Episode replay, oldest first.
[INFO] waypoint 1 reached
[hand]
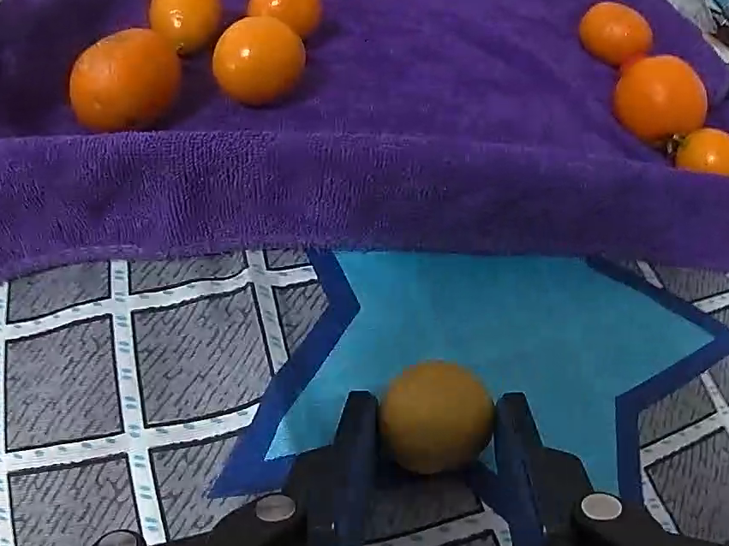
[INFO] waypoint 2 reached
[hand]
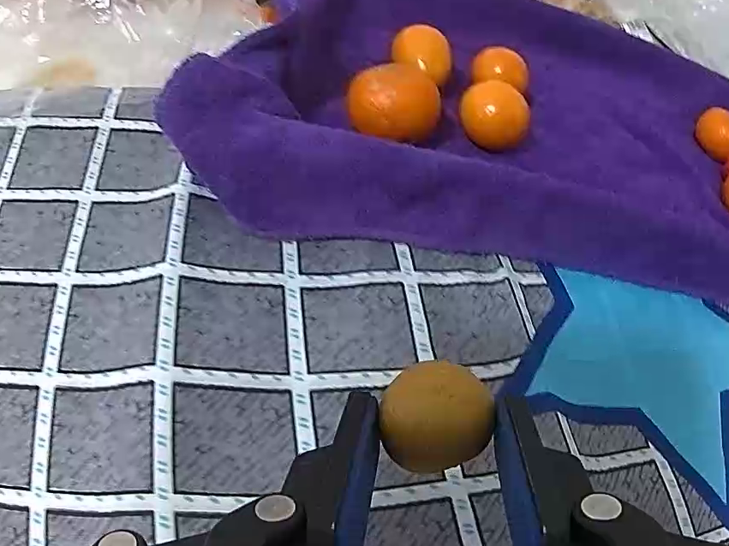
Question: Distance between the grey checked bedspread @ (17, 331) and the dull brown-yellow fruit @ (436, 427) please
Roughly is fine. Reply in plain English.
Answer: ~14 cm

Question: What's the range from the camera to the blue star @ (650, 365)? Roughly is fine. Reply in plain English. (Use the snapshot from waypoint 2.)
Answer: 20 cm or so.

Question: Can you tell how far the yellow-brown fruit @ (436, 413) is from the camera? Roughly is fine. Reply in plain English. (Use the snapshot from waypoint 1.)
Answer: 11 cm or so.

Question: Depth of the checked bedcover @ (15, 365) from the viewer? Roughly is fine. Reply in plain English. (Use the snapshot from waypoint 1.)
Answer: Approximately 11 cm.

